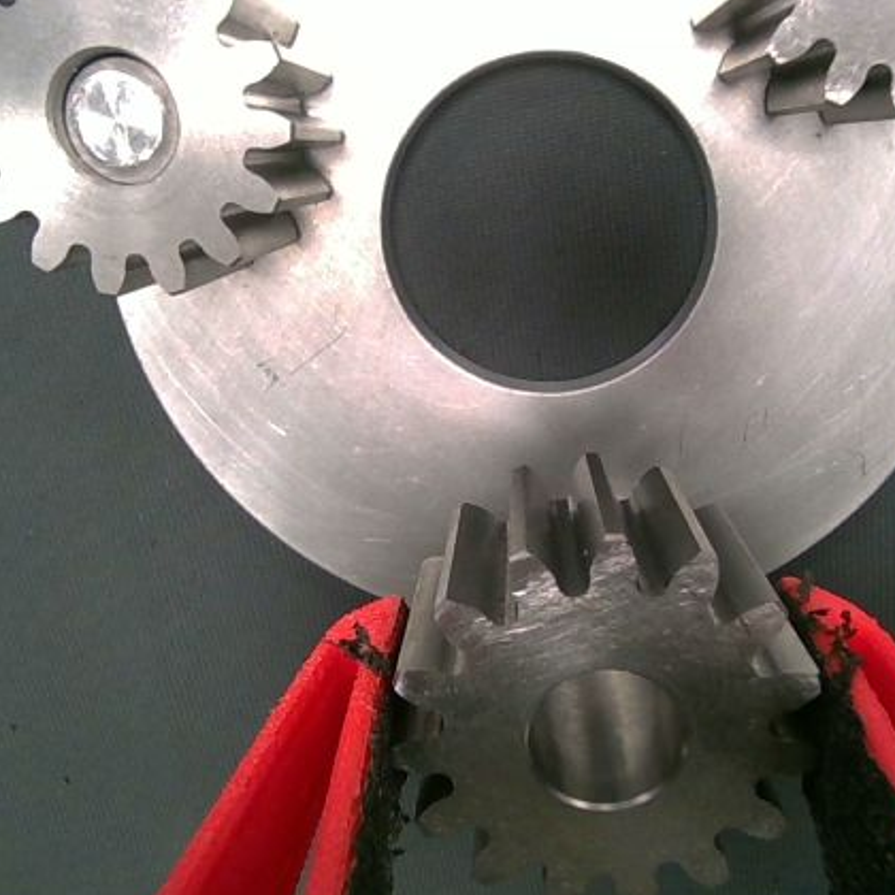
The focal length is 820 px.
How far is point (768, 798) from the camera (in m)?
0.08
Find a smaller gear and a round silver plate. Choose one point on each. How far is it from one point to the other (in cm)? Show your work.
Smaller gear: pixel (597, 717), depth ≈ 8.3 cm
Round silver plate: pixel (827, 429), depth ≈ 13.3 cm
Offset in the image plane ≈ 5.0 cm
Depth offset = 13.3 − 8.3 = 5.0 cm
Distance = √(offset in the image plane² + depth offset²) = √(5.0² + 5.0²) = 7.1 cm
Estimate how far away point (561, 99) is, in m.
0.12
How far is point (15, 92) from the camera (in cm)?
9.5
